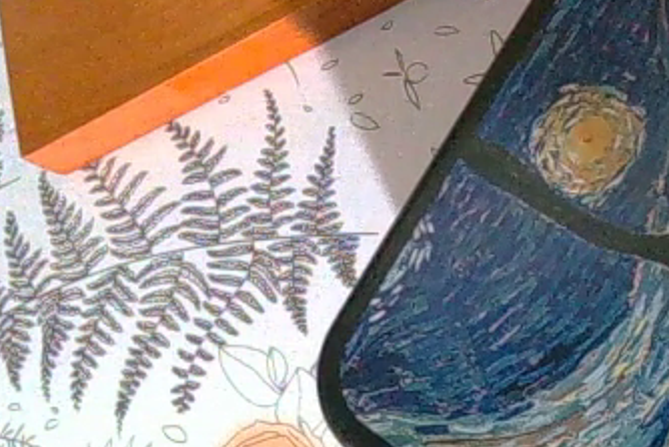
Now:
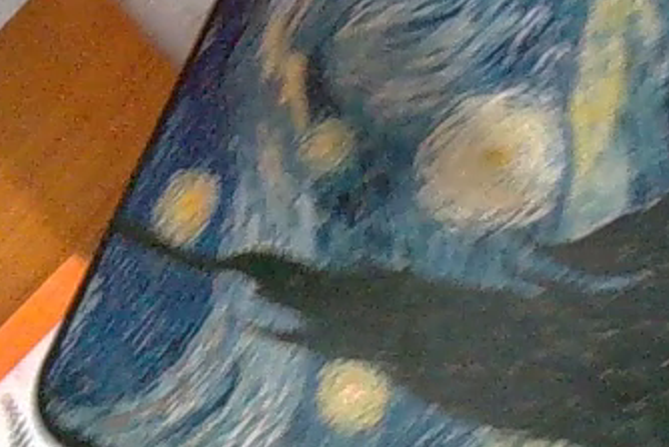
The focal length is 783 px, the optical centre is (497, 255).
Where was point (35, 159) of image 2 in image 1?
out of view
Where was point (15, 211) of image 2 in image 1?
out of view
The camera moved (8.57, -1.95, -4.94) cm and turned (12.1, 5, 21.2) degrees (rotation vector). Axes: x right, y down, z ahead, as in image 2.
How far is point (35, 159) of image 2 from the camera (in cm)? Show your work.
In image 1: out of view, so can't triangulate
Depth ≈ 29.7 cm
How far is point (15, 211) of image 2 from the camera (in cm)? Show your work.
In image 1: out of view, so can't triangulate
Depth ≈ 29.3 cm
